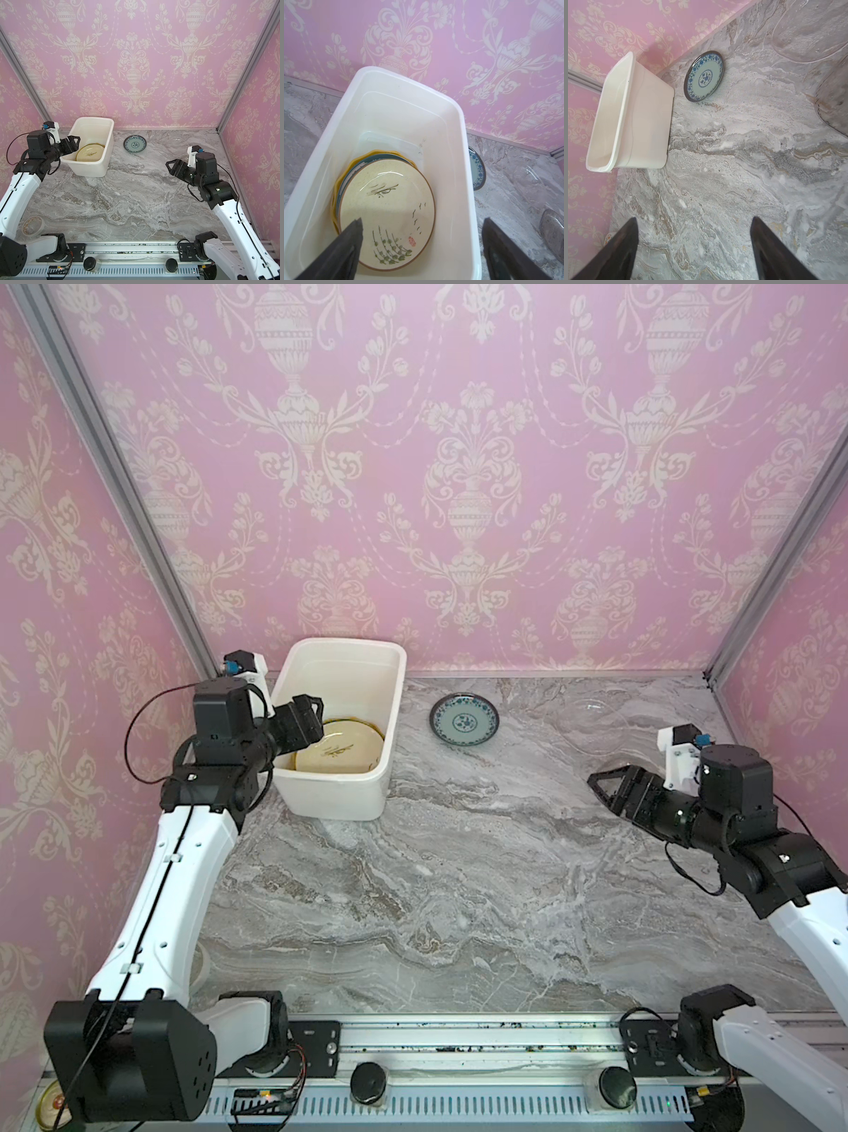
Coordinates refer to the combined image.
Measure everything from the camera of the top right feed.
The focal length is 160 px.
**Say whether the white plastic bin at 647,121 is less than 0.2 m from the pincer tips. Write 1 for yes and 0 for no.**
0

